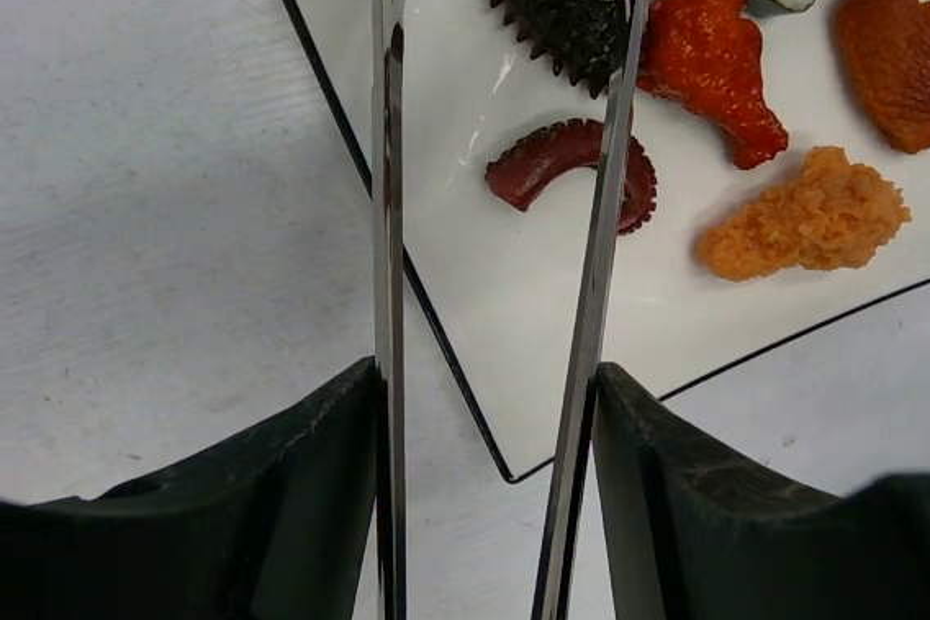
Q1. Does the TCP fall short of the food at [824, 221] after 4 centimetres along its heading? Reply YES or NO.
A1. YES

Q2. Would a 5.6 centimetres advance of the TCP along its approach vector fall short of the plate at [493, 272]? Reply YES or NO.
A2. YES

Q3. The food at [824, 221], left of the hand or right of it? Answer in a sentence.
A3. For the food at [824, 221], it's right.

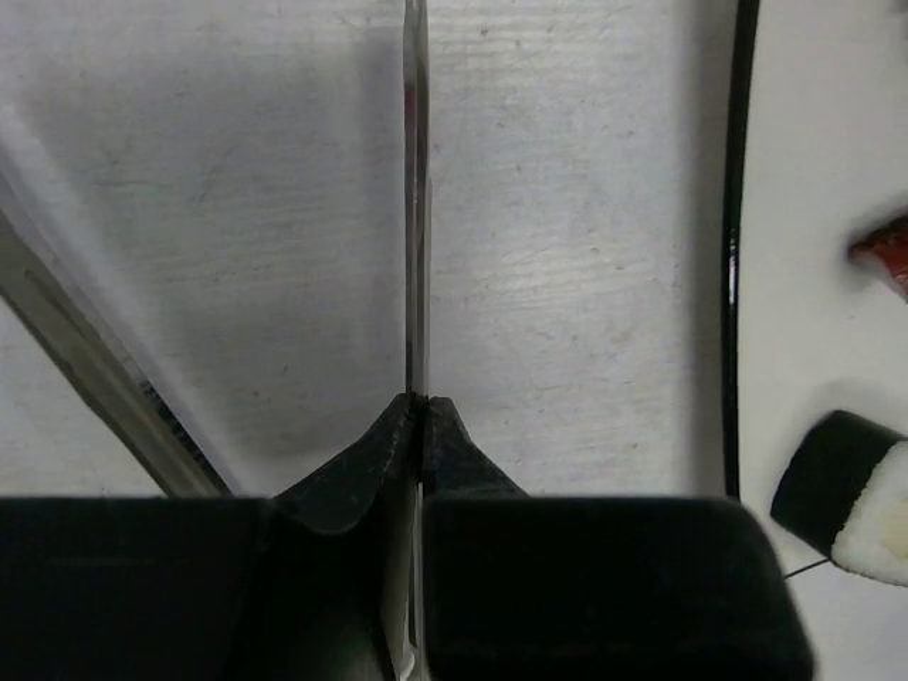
Q4. Does the TCP fall short of the white plate at [820, 327] after 6.3 centimetres along its heading? Reply YES or NO.
A4. NO

Q5. The white plate at [820, 327], left of the hand or right of it? Answer in a sentence.
A5. For the white plate at [820, 327], it's right.

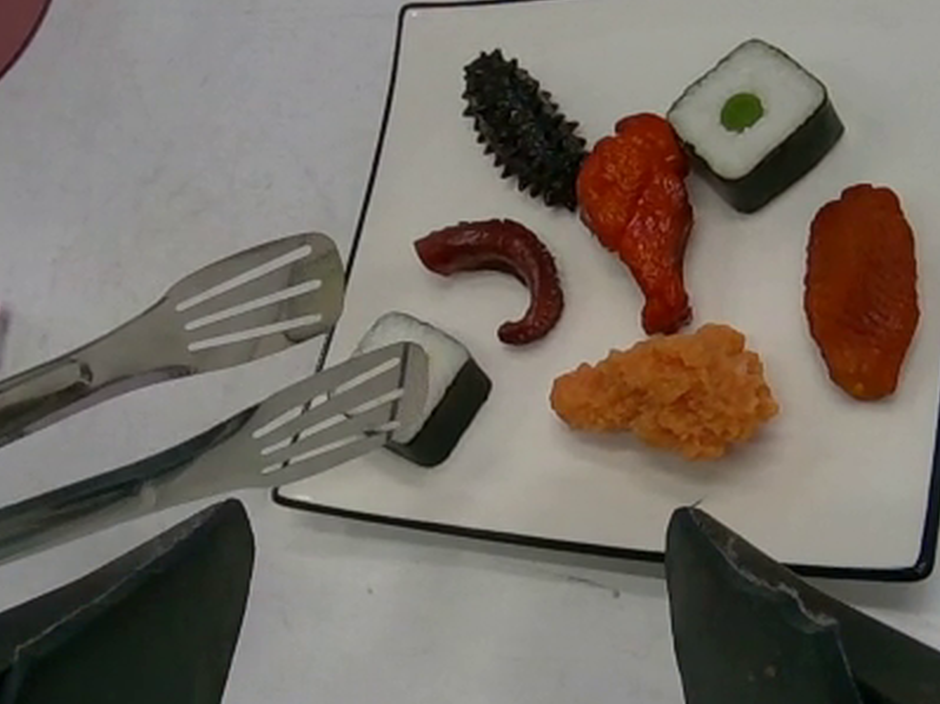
Q6. Does the TCP fall short of the plate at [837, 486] after 10 centimetres along its heading? Reply YES or NO.
A6. NO

Q7. The food at [755, 121], left of the hand or right of it? Answer in a sentence.
A7. For the food at [755, 121], it's right.

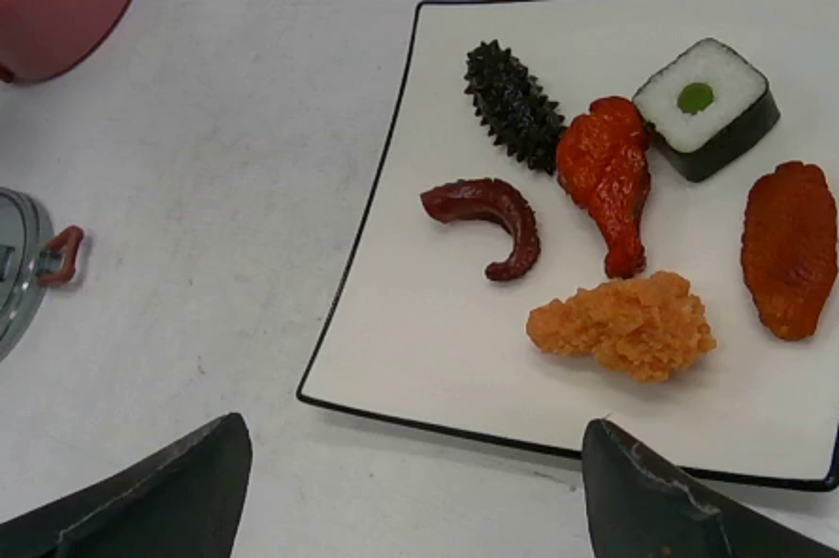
Q8. Does the TCP fall short of the white plate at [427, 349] after 27 centimetres along its heading? Reply YES or NO.
A8. NO

Q9. The dark-red sausage, left of the hand or right of it? Answer in a sentence.
A9. For the dark-red sausage, it's right.

